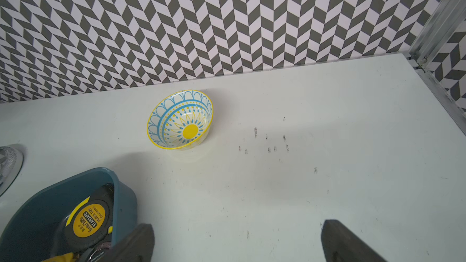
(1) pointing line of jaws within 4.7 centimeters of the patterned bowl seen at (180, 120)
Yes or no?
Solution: No
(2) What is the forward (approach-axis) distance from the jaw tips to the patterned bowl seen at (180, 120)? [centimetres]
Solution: 26.6
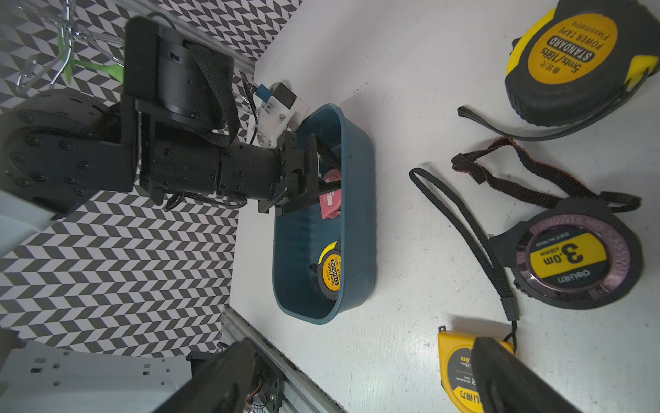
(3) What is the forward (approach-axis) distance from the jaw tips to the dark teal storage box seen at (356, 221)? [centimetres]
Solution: 15.7
